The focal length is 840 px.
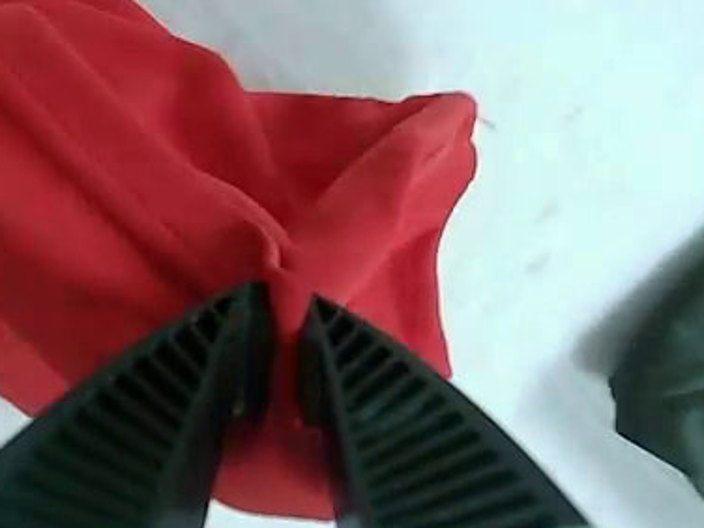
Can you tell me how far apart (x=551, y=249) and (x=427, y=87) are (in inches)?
2.41

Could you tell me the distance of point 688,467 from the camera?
0.23 metres

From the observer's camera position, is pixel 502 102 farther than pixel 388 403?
Yes

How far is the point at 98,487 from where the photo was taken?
0.09 metres

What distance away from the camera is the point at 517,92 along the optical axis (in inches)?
9.65

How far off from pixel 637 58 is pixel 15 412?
0.671 ft

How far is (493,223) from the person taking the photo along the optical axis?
25.0 centimetres

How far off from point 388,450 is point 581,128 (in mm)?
176

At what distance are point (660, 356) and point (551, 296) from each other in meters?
0.03

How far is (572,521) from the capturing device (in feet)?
0.29

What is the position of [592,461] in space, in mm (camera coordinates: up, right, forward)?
(-60, 73, 266)

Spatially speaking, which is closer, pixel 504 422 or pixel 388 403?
pixel 388 403

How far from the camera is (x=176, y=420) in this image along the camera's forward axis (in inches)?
4.04

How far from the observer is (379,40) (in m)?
0.24

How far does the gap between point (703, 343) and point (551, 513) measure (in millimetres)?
176

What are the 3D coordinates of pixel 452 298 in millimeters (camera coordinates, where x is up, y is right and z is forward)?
(-10, 29, 251)

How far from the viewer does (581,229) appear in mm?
255

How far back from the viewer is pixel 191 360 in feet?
0.38

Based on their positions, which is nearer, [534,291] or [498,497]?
[498,497]

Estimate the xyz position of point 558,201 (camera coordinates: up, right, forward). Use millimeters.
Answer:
(19, 61, 252)
